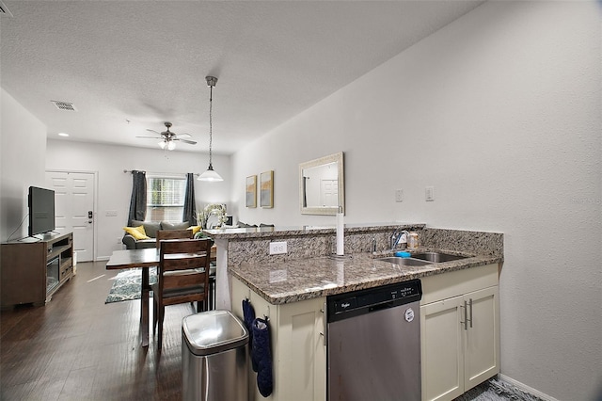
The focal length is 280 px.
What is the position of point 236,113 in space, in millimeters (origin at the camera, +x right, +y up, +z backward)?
(-993, 1341, -4359)

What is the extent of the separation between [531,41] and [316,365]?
2.31 m

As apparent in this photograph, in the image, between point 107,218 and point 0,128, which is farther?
point 107,218

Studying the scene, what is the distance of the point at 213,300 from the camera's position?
10.7ft

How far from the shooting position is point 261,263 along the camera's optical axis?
5.77 feet

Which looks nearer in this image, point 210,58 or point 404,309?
point 404,309

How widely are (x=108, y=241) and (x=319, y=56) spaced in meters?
6.31

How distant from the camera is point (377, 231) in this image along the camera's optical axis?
2.30 m

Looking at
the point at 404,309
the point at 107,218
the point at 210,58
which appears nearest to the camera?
the point at 404,309

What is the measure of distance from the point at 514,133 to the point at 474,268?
3.10 ft

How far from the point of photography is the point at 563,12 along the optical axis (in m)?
1.68

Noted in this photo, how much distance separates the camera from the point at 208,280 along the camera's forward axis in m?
2.55

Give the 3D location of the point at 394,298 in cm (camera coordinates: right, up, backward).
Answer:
(47, -50, -142)

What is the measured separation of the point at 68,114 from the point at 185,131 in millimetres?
1734

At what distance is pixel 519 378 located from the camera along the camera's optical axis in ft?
6.05

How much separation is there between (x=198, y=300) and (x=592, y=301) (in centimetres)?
270

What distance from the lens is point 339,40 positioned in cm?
247

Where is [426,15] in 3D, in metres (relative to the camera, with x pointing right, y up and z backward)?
(0.97, 1.43, -2.19)

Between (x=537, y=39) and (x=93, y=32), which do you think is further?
(x=93, y=32)

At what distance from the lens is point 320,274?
1.50m

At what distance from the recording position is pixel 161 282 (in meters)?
2.34

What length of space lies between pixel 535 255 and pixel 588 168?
58 cm

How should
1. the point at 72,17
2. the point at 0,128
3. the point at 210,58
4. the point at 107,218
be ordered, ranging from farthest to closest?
the point at 107,218 → the point at 0,128 → the point at 210,58 → the point at 72,17
